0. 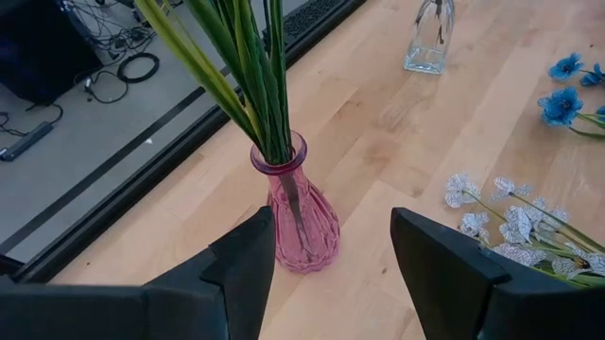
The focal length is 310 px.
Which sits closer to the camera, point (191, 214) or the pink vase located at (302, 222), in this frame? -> pink vase located at (302, 222)
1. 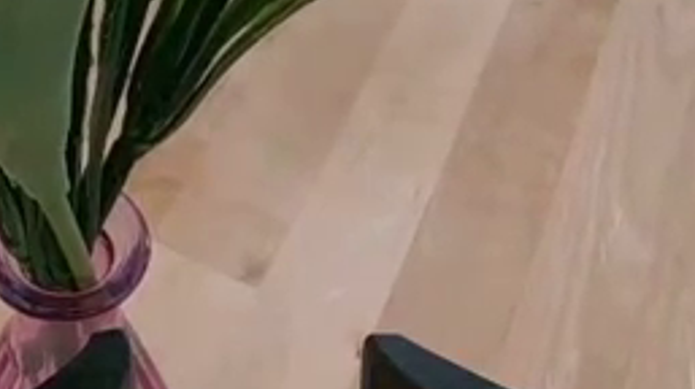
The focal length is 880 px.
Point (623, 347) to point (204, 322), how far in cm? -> 16.5
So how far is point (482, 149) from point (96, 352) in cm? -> 32.6
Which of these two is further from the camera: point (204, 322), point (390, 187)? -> point (390, 187)
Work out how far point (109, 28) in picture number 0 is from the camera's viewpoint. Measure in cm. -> 233.0
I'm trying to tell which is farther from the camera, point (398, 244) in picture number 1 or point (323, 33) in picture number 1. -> point (323, 33) in picture number 1
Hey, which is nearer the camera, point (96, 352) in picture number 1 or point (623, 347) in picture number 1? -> point (96, 352) in picture number 1
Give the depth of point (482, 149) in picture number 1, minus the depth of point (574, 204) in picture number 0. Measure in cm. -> 11.7
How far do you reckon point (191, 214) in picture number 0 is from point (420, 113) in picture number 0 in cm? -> 29.5
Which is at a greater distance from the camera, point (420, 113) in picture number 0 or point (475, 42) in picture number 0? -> point (475, 42) in picture number 0
